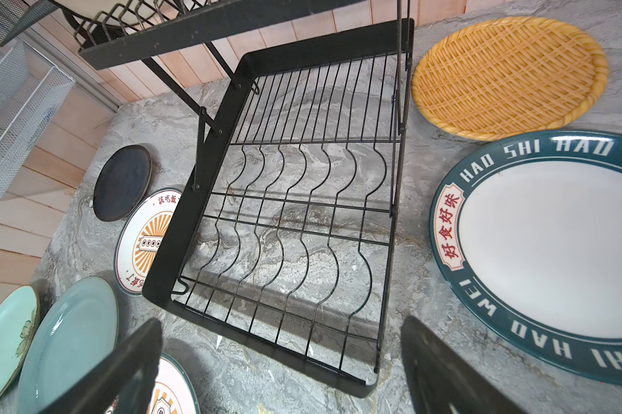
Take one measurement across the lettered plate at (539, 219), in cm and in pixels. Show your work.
Physical size ≈ 19.6 cm
Opposite edges: (538, 131), (538, 357)
Apparent size = 357 − 131 = 226 px
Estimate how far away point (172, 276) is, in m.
0.350
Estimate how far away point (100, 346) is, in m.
0.396
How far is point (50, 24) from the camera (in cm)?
58.0
